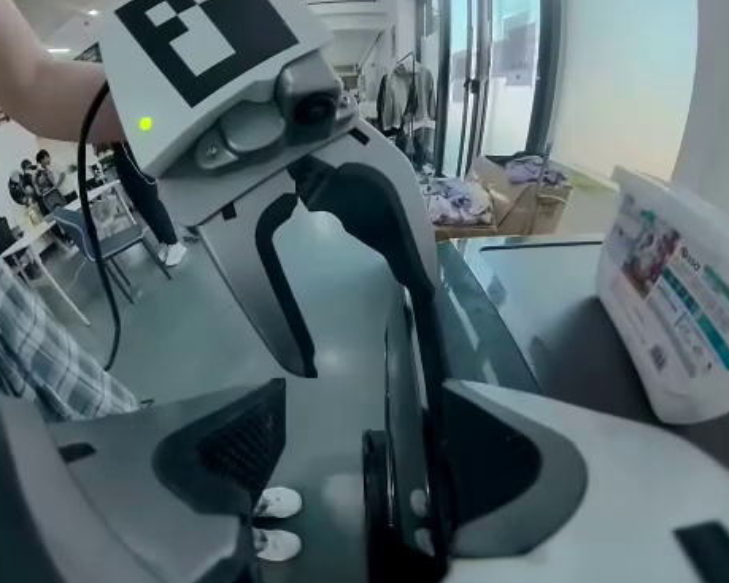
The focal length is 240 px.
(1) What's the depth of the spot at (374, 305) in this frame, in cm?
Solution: It's roughly 133.2 cm from the lens.
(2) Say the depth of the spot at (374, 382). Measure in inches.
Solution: 40.5 in or so.
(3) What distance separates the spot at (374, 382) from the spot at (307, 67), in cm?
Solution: ~107.1 cm
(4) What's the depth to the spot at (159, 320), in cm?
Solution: Close to 127.0 cm.
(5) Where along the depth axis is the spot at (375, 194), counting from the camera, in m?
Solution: The spot at (375, 194) sits about 0.135 m away.
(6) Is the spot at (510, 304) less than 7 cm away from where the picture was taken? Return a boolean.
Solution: false
